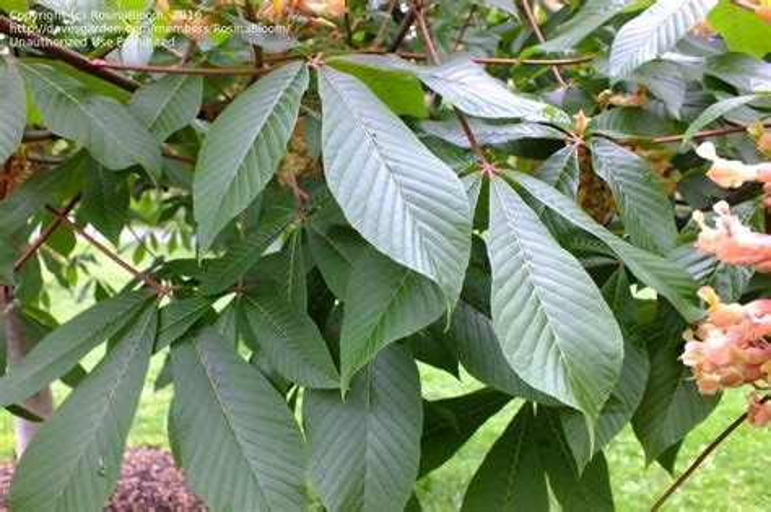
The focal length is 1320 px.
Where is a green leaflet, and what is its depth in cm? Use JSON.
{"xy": [548, 309], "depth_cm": 67.4}
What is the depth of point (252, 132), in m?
0.736
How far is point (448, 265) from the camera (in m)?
0.677
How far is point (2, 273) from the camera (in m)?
0.841
